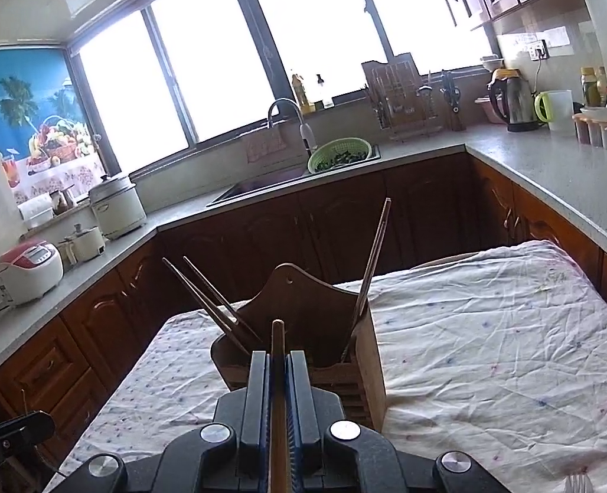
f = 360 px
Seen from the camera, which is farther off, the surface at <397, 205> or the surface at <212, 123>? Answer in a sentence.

The surface at <212, 123> is deeper.

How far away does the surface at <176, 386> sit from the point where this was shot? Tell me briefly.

Close to 51 centimeters.

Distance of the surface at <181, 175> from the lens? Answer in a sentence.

It's 215 centimeters away.

